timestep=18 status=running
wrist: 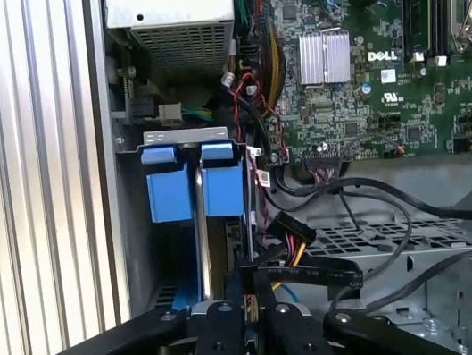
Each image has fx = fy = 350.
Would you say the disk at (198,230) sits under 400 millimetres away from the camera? Yes
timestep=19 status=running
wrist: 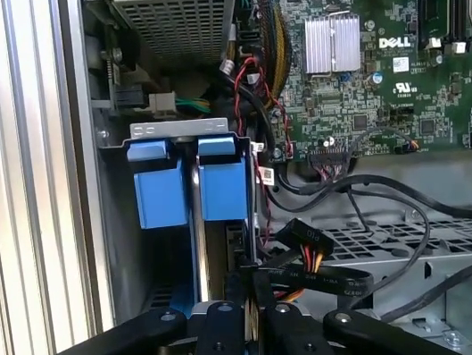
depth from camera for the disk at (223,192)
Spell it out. One hundred sixty-three millimetres
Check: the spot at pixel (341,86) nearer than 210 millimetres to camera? No
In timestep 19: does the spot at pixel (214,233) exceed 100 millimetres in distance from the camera Yes
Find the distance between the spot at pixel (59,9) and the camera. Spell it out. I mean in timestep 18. Three hundred twenty-three millimetres
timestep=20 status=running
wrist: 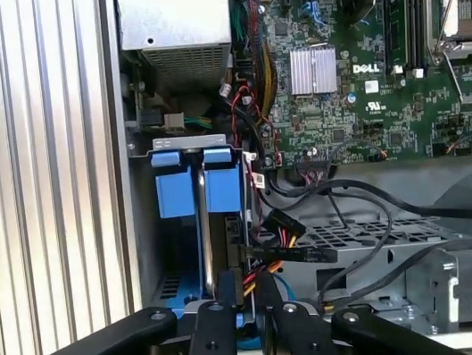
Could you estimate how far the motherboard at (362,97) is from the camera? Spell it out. Three hundred fifty-four millimetres
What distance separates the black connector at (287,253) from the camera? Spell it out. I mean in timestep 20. One hundred ninety-nine millimetres
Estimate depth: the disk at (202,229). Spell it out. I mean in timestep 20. Two hundred twenty-four millimetres
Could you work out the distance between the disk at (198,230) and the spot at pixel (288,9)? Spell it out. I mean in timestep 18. Two hundred twenty millimetres
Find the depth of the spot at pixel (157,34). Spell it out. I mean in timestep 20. One hundred ninety-seven millimetres
